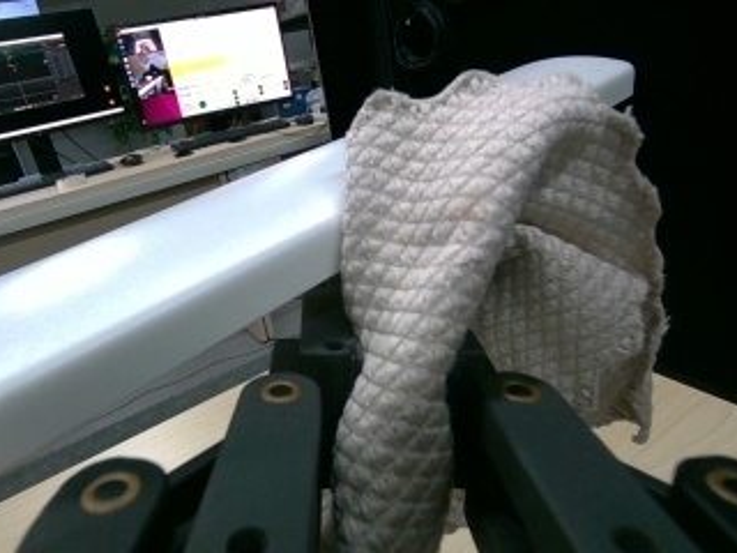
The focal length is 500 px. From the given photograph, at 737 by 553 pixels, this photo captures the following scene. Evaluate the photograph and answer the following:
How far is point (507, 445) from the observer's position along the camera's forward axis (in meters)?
0.064

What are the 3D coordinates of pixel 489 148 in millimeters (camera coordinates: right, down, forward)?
(19, -20, 81)

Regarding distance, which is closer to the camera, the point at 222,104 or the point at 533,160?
the point at 533,160

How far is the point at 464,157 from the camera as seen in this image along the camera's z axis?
0.081 meters

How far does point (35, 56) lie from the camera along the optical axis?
153.0cm

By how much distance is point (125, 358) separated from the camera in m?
0.072

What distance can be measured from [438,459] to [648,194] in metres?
0.063

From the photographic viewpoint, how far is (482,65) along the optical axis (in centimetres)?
121.2

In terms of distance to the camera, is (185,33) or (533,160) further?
(185,33)

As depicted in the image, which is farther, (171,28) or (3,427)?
(171,28)

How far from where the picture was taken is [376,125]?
0.286 feet

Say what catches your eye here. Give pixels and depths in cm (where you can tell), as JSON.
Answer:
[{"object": "cloth", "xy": [496, 220], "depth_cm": 7.7}, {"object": "bar", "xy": [127, 302]}]

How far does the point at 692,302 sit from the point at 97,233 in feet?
5.015

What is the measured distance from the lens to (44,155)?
66.30 inches

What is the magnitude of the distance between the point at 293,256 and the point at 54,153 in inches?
79.59

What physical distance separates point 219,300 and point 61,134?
201.5 centimetres

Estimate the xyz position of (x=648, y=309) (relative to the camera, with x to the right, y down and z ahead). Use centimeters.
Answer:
(5.4, 0.7, 10.2)

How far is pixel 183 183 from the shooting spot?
152.0 centimetres
